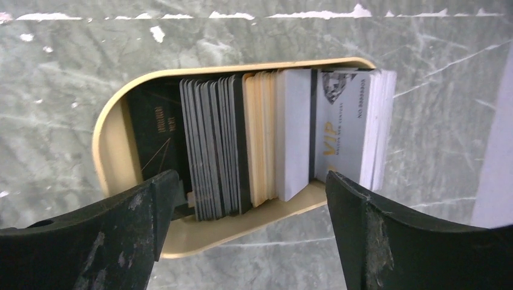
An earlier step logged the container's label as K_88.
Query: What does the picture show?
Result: A tan container holding a row of upright, thin card-like items sits on a grey marbled surface, with two dark gripper fingers in front.
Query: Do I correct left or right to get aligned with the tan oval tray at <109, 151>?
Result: From what I can see, left.
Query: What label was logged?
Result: The logged label was K_88.
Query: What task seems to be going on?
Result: Handling card-like items in a container
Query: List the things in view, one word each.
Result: Container, cards, gripper, surface
